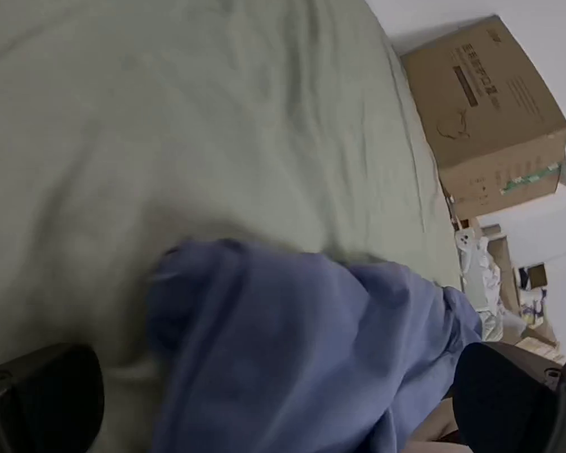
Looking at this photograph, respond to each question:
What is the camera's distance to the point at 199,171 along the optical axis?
131 millimetres

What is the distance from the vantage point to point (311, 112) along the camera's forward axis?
24.0 cm

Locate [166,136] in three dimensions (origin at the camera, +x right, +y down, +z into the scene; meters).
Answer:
(-0.047, -0.036, 0.121)

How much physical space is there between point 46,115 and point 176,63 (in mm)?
73

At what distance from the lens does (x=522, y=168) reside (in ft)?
3.06

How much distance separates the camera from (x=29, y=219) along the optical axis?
0.07 m

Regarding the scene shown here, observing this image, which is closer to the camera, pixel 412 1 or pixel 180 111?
pixel 180 111

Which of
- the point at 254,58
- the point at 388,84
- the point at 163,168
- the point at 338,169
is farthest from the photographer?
the point at 388,84

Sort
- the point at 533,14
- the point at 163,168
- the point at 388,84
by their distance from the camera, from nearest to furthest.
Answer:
the point at 163,168, the point at 388,84, the point at 533,14

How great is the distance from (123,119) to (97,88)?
0.02 metres

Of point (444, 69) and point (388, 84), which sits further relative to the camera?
point (444, 69)

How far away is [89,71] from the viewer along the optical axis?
0.311 feet

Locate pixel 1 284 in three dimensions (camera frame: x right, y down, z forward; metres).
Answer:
(-0.073, 0.017, 0.062)

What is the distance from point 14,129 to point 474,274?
112.7 cm

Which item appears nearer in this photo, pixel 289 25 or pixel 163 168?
pixel 163 168

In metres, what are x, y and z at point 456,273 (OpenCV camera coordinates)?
(0.472, 0.136, 0.793)

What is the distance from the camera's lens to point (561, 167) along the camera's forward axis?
0.91 meters

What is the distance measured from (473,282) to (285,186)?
3.239ft

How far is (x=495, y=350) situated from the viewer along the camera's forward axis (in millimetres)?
69

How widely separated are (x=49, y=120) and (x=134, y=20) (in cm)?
7.1

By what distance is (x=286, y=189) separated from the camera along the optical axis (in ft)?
0.60

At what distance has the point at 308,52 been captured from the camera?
0.28 metres

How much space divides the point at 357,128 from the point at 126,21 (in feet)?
0.87
